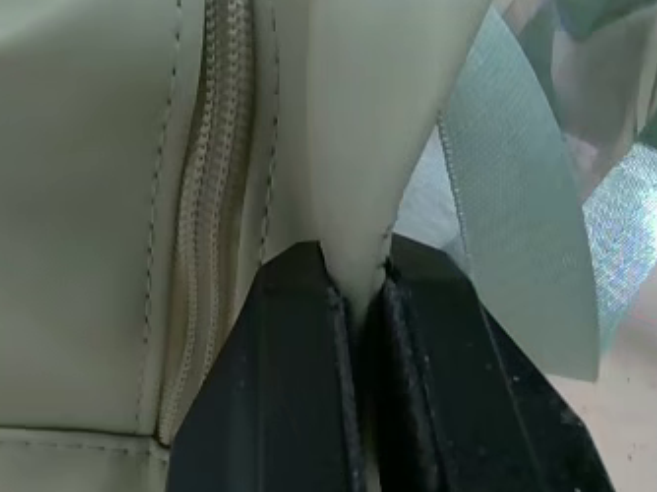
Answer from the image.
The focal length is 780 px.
> Check whether the distance from the camera to the zipper at (x=211, y=140) is below 200 millimeters.
yes
> Depth difference? the spot at (x=156, y=357) vs. the spot at (x=374, y=258). Answer in mm.
27
> closest to cam between the spot at (x=632, y=367) and the spot at (x=264, y=245)?
spot at (x=264, y=245)
